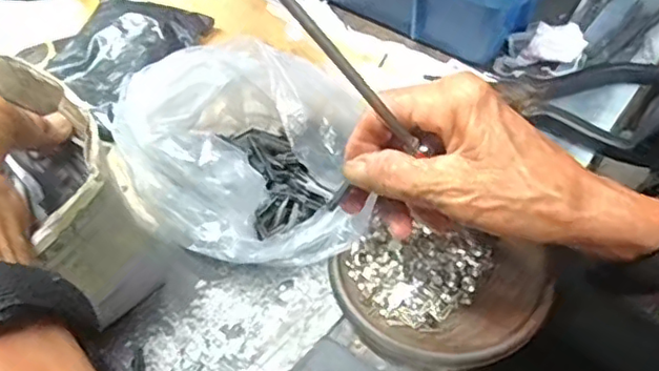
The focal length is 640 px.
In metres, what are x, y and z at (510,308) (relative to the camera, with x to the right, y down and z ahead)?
(0.092, 0.063, 0.324)

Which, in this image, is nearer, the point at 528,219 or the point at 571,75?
the point at 528,219

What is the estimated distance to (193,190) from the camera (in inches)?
12.87

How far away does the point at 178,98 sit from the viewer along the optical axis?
0.318m

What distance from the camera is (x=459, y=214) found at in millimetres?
265

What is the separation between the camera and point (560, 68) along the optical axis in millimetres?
433

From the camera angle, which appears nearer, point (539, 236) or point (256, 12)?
point (539, 236)

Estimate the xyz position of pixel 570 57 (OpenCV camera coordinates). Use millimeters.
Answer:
(162, -87, 431)

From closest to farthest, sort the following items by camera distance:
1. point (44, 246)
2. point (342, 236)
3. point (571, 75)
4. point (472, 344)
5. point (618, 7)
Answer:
point (44, 246) < point (472, 344) < point (342, 236) < point (571, 75) < point (618, 7)

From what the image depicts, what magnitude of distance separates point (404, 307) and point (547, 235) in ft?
0.298

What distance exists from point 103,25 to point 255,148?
17.1cm

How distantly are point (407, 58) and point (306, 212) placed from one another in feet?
0.513

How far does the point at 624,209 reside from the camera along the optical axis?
263 mm

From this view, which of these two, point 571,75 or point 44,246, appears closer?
point 44,246

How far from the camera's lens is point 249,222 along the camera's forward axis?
0.336m

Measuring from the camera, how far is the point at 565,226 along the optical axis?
0.261 metres

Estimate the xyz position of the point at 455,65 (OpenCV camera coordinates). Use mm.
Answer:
(88, -84, 446)

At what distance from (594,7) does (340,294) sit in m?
0.311

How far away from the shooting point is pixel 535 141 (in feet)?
0.865

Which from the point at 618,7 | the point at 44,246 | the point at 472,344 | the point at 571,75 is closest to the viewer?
the point at 44,246

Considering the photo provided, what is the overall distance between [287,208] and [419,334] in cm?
10.2

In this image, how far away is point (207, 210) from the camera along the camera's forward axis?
32.9cm

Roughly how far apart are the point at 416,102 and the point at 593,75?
7.82 inches
